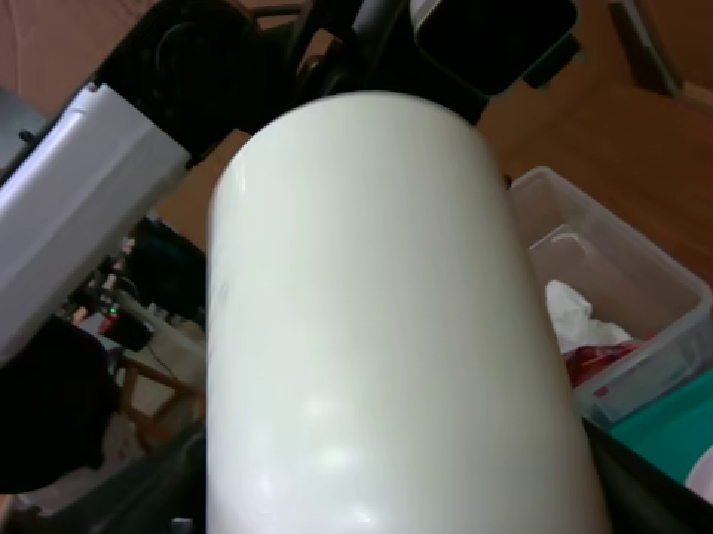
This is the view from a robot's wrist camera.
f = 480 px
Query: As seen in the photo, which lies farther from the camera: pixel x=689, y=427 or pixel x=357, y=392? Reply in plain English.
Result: Comparing pixel x=689, y=427 with pixel x=357, y=392, the object at greater depth is pixel x=689, y=427.
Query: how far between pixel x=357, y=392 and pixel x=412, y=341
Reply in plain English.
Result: The distance from pixel x=357, y=392 to pixel x=412, y=341 is 11 mm.
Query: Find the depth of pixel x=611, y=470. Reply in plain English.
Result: The image puts pixel x=611, y=470 at a depth of 70 mm.
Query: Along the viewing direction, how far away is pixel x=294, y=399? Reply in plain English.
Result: From the viewpoint of this photo, pixel x=294, y=399 is 69 mm away.
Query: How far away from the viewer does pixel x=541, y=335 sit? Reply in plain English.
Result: Pixel x=541, y=335 has a depth from the camera of 80 mm.
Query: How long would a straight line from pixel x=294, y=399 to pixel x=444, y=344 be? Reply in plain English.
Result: The direct distance between pixel x=294, y=399 and pixel x=444, y=344 works out to 23 mm.
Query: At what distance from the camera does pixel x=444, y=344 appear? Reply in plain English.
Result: The camera's distance to pixel x=444, y=344 comes out to 70 mm.
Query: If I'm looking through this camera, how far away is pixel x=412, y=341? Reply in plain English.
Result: The camera's distance to pixel x=412, y=341 comes out to 70 mm.
